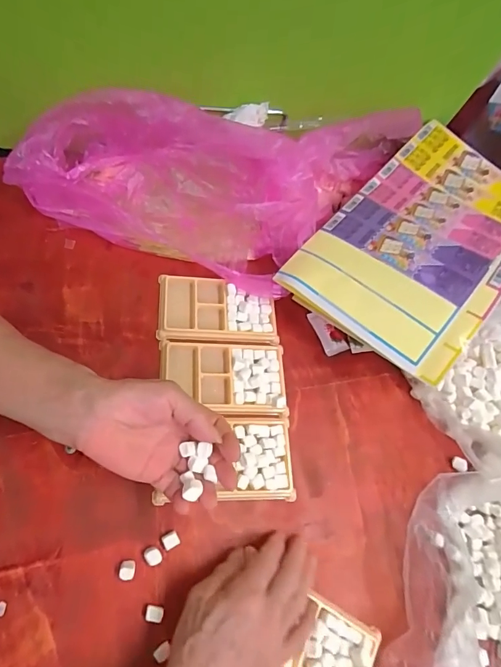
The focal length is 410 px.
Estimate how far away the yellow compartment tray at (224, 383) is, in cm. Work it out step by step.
Opposite edges: (160, 376), (284, 382)
Actual span: about 13.5 cm
Span in pixels = sqrt((284 - 160)^2 + (382 - 376)^2) = 124 px
Depth = focal length * actual span / span in pixels = 410 * 13.5 / 124 = 44.6 cm
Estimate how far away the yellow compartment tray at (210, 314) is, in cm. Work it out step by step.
Opposite edges: (158, 307), (274, 312)
Actual span: about 13.4 cm
Span in pixels = sqrt((274 - 158)^2 + (312 - 307)^2) = 116 px
Depth = focal length * actual span / span in pixels = 410 * 13.4 / 116 = 47.4 cm
